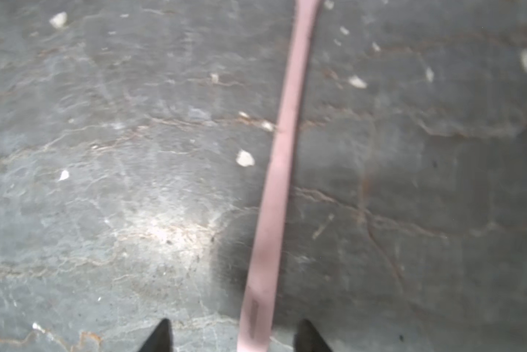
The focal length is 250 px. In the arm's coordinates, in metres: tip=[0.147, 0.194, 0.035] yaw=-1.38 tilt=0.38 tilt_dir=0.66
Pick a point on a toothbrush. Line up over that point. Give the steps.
Toothbrush: at (262, 277)
Spot straight below the gripper: (250, 291)
Error right in the picture ≈ 0.006 m
Error up in the picture ≈ 0.007 m
Picture right, in the arm's axes = (cos(yaw), sin(yaw)) = (cos(-1.38), sin(-1.38)) = (0.190, -0.982)
Picture up, in the arm's axes = (-sin(yaw), cos(yaw)) = (0.982, 0.190)
Move = error right × picture right + error up × picture up = 0.006 × (0.190, -0.982) + 0.007 × (0.982, 0.190) = (0.008, -0.005) m
New position = tip + move = (0.147, 0.194) + (0.008, -0.005) = (0.155, 0.189) m
Distance to move = √(0.008² + (-0.005)²) = 0.009 m
Lined up before moving (within 0.02 m)? 0.009 < 0.02, so yes
